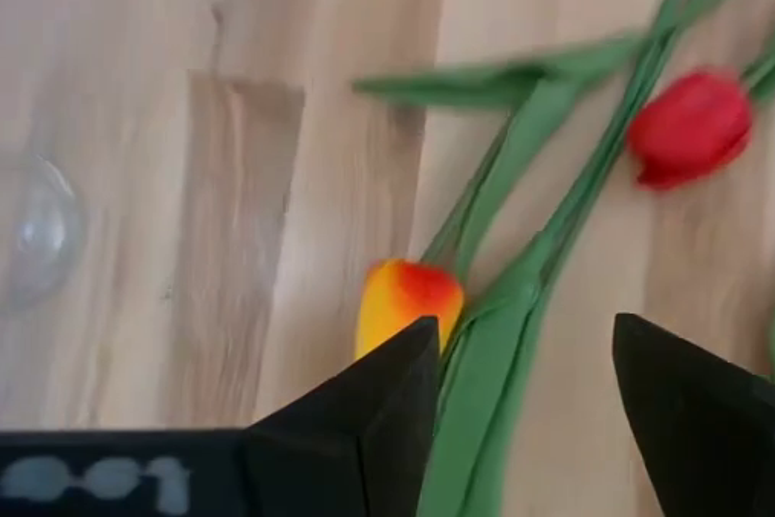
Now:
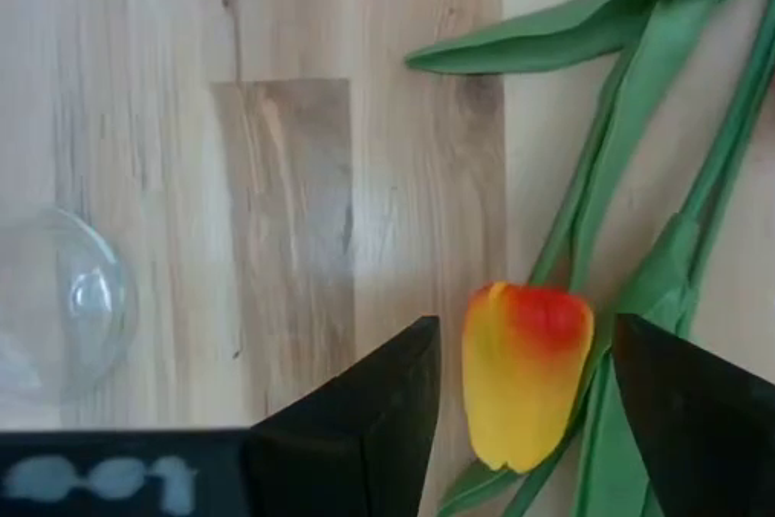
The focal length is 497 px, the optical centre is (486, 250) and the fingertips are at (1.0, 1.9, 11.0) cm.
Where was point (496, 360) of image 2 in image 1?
[382, 313]
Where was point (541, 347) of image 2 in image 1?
[420, 309]
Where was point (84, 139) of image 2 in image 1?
[68, 100]
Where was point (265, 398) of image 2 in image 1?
[186, 335]
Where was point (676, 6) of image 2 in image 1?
[557, 83]
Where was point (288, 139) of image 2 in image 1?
[246, 129]
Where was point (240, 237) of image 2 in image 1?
[190, 200]
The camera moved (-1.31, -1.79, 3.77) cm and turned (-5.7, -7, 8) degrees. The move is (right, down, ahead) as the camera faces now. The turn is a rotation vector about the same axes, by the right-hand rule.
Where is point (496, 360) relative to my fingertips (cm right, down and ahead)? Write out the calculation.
Match in image 1: (382, 313)
Lens distortion: small
Corrected for the turn = (382, 313) rotated by (5.7, 7, -8) degrees = (451, 272)
Shift in y = 272 − 360 = -88 px
Pixels from centre = 272 − 250 = 22 px
Depth = (focal length × move down − pixels from centre × move ahead) ÷ shift = (497 × (-1.79) − 22 × 3.77) ÷ (-88) = (-889.63 − 82.94) ÷ (-88) = -972.57 ÷ (-88) = 11.1 cm
Right of the camera = (x − centre x) × depth ÷ focal length = (496 − 486) × 11.1 ÷ 497 = 0.2 cm
Down from the camera = (y − centre y) × depth ÷ focal length = (360 − 250) × 11.1 ÷ 497 = 2.5 cm
From the fingertips = (right, down, depth) − fingertips = (0.2, 2.5, 11.1) − (1.0, 1.9, 11.0) = (-0.8, 0.6, 0.1) cm
Would the fingertips close on that exact spot? yes
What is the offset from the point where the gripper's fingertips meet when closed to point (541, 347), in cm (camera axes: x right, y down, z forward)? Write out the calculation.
Match in image 1: (420, 309)
Lens distortion: small
Corrected for the turn = (420, 309) rotated by (5.7, 7, -8) degrees = (486, 263)
Shift in y = 263 − 347 = -84 px
Pixels from centre = 263 − 250 = 13 px
Depth = (focal length × move down − pixels from centre × move ahead) ÷ shift = (497 × (-1.79) − 13 × 3.77) ÷ (-84) = (-889.63 − 49.01) ÷ (-84) = -938.64 ÷ (-84) = 11.2 cm
Right of the camera = (x − centre x) × depth ÷ focal length = (541 − 486) × 11.2 ÷ 497 = 1.2 cm
Down from the camera = (y − centre y) × depth ÷ focal length = (347 − 250) × 11.2 ÷ 497 = 2.2 cm
From the fingertips = (right, down, depth) − fingertips = (1.2, 2.2, 11.2) − (1.0, 1.9, 11.0) = (0.2, 0.3, 0.2) cm
Would the fingertips close on that exact spot? yes
